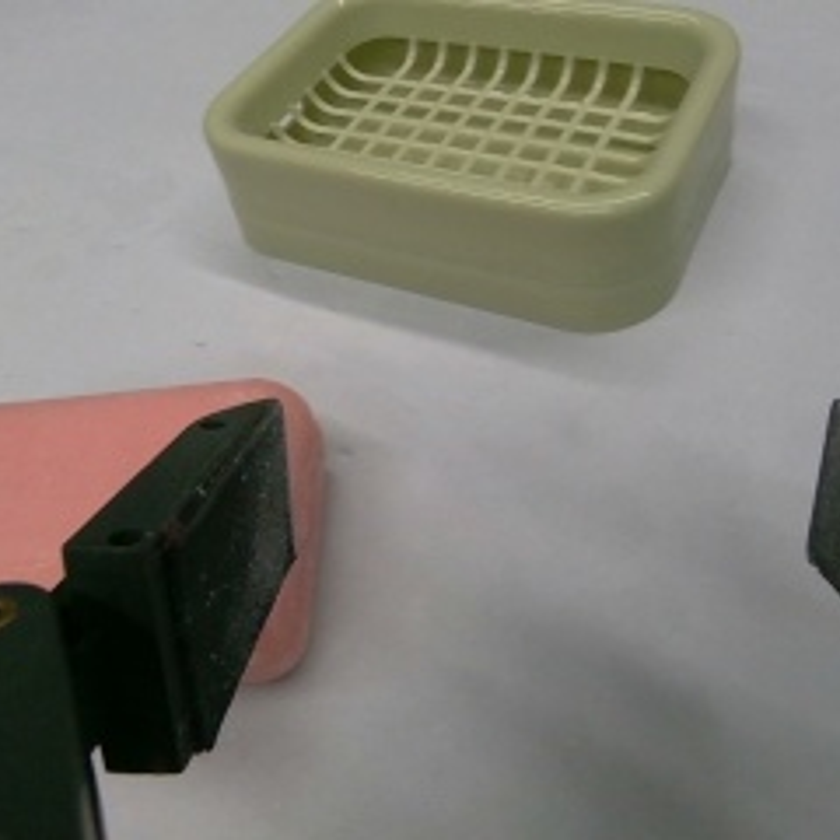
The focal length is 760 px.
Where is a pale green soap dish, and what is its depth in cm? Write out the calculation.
Location: (470, 148)
Edge pixels: (207, 117), (718, 181)
Apparent span = √((718 − 207)² + (181 − 117)²) = 515 px
Actual span ≈ 12.7 cm
Distance from the camera = focal length × actual span / apparent span = 760 × 12.7 / 515 = 18.7 cm
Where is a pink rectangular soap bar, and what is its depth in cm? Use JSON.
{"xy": [19, 467], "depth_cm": 13.6}
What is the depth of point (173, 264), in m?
0.21
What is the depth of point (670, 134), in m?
0.16
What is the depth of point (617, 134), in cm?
19.1
